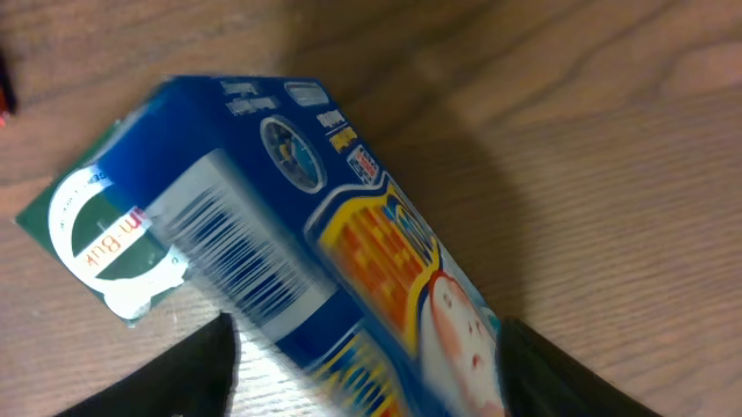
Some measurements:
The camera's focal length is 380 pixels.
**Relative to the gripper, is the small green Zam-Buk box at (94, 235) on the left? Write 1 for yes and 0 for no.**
1

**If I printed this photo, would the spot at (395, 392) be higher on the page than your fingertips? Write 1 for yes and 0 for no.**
0.

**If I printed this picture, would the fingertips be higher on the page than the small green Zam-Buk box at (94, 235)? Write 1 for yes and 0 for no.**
0.

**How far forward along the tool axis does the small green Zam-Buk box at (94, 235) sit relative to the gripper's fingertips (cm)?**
5.8 cm.

